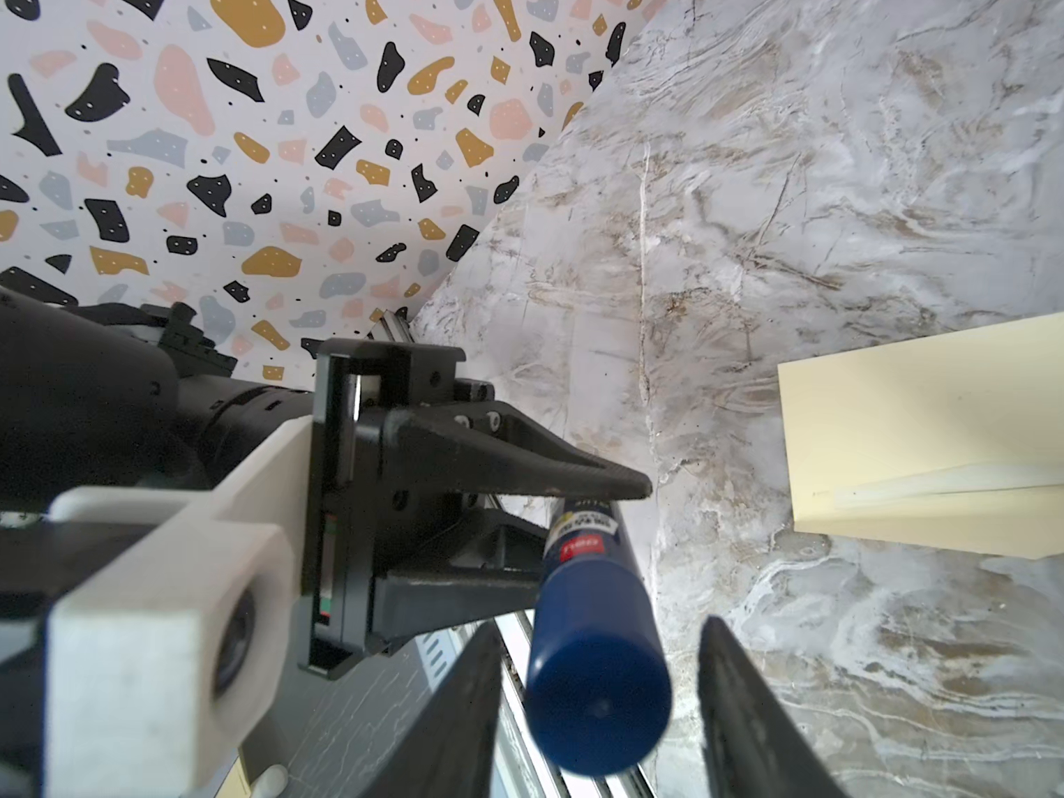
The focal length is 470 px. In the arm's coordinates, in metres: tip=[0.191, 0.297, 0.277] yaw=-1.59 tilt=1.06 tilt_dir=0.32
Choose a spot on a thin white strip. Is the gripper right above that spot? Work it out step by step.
Thin white strip: at (957, 483)
Spot straight below the gripper: (595, 644)
Error right in the picture ≈ 0.099 m
Error up in the picture ≈ 0.080 m
Picture right, in the arm's axes = (cos(yaw), sin(yaw)) = (cos(-1.59), sin(-1.59)) = (-0.019, -1.000)
Picture up, in the arm's axes = (-sin(yaw), cos(yaw)) = (1.000, -0.019)
Move = error right × picture right + error up × picture up = 0.099 × (-0.019, -1.000) + 0.080 × (1.000, -0.019) = (0.078, -0.101) m
Goal = tip + move = (0.191, 0.297) + (0.078, -0.101) = (0.269, 0.196) m
Distance to move = √(0.078² + (-0.101)²) = 0.128 m
Lined up (within 0.02 m)? 0.128 ≥ 0.02, so no
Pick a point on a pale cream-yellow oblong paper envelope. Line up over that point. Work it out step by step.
Pale cream-yellow oblong paper envelope: at (1014, 409)
Spot straight below the gripper: (595, 644)
Error right in the picture ≈ 0.139 m
Error up in the picture ≈ 0.115 m
Picture right, in the arm's axes = (cos(yaw), sin(yaw)) = (cos(-1.59), sin(-1.59)) = (-0.019, -1.000)
Picture up, in the arm's axes = (-sin(yaw), cos(yaw)) = (1.000, -0.019)
Move = error right × picture right + error up × picture up = 0.139 × (-0.019, -1.000) + 0.115 × (1.000, -0.019) = (0.112, -0.141) m
Goal = tip + move = (0.191, 0.297) + (0.112, -0.141) = (0.303, 0.156) m
Distance to move = √(0.112² + (-0.141)²) = 0.180 m
Already lined up (within 0.02 m)? 0.180 ≥ 0.02, so no
